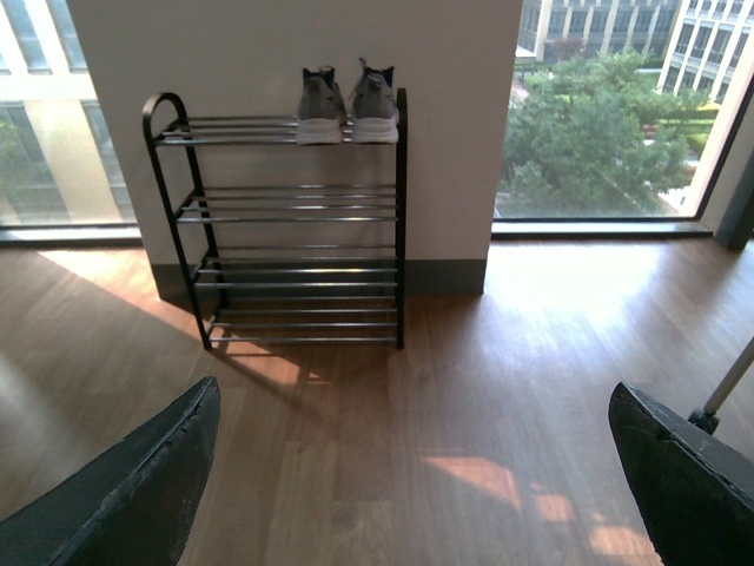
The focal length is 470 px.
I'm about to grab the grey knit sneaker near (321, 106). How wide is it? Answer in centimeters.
8.5 centimeters.
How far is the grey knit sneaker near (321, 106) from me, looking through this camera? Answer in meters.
0.840 meters.
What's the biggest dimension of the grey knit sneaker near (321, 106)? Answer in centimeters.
12.7 centimeters.
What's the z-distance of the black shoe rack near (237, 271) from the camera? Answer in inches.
49.0 inches.
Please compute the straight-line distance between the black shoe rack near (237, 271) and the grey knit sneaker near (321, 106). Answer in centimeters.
56.2 centimeters.
